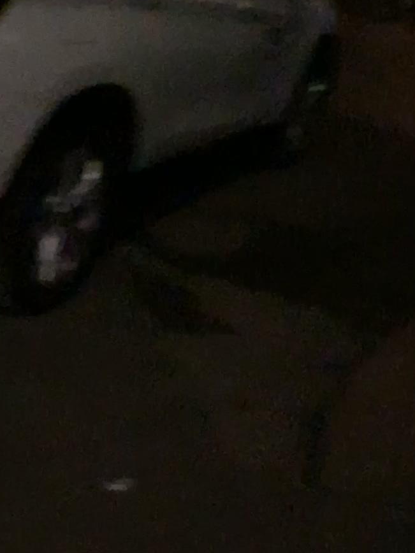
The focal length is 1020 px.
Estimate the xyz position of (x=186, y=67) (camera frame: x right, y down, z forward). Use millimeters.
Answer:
(-71, -698, 3418)

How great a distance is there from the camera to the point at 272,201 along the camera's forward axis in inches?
186

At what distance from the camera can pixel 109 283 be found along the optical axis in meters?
3.52

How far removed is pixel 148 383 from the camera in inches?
115

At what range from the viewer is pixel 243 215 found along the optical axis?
4.46 m

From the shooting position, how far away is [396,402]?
3.14 m

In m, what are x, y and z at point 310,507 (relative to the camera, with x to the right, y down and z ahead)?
(0.25, 0.56, 2.52)

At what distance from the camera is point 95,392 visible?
9.17 feet

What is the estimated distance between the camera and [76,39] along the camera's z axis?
9.07 ft

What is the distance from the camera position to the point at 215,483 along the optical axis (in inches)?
99.1

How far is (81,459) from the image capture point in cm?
248
